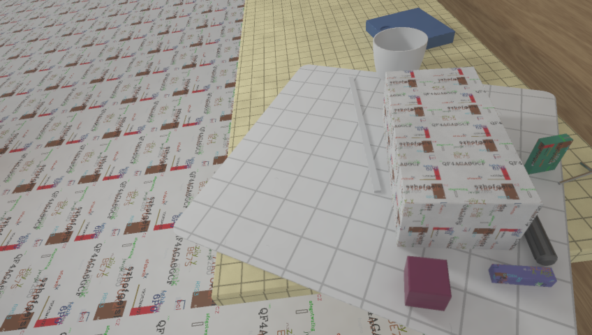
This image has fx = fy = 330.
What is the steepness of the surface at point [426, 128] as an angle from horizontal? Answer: 0 deg.
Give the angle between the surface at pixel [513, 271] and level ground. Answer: 0 deg.
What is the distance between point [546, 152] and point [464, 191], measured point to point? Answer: 16.4 centimeters.
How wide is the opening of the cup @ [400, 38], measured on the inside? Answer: 9.0 centimeters.
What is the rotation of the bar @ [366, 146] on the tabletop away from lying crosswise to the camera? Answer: 90 deg.
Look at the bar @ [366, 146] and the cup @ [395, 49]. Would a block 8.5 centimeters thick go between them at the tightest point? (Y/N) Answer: N.
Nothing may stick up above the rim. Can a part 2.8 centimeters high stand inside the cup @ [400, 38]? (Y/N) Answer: Y.
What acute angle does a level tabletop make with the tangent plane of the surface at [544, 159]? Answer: 90 deg.
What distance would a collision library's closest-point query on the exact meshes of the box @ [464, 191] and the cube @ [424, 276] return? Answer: 3.0 centimeters.
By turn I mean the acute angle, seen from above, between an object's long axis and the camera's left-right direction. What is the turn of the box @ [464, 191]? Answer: 84 deg.
